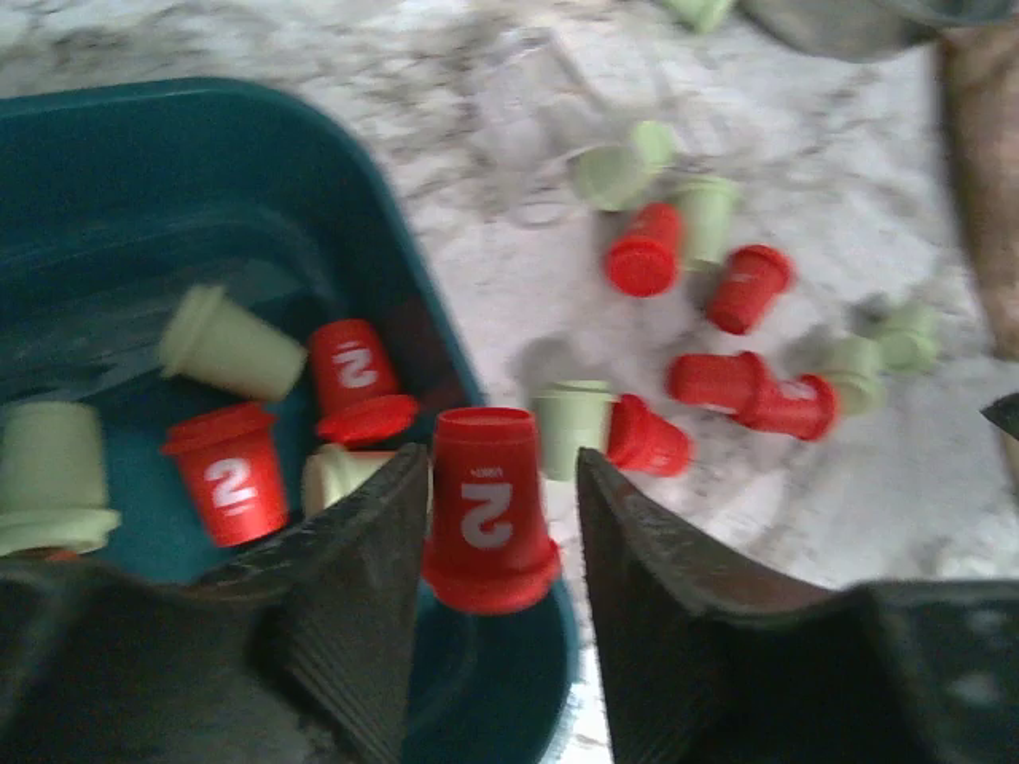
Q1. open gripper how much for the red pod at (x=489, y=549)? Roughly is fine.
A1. 2 centimetres

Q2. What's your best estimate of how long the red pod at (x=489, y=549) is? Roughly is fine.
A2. 5 centimetres

